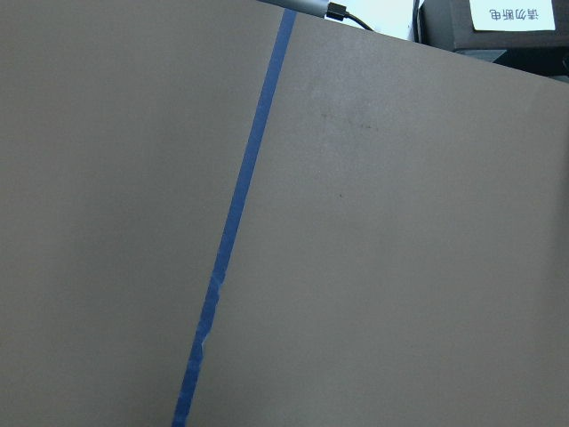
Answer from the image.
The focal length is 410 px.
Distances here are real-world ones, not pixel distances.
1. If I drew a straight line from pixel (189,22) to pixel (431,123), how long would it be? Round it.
21 centimetres
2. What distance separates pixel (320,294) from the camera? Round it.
31 centimetres
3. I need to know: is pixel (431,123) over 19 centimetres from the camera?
Yes
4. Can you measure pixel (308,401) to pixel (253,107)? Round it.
23 centimetres
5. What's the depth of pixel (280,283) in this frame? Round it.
31 centimetres
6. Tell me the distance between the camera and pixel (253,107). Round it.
32 centimetres
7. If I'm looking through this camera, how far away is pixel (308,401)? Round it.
30 centimetres
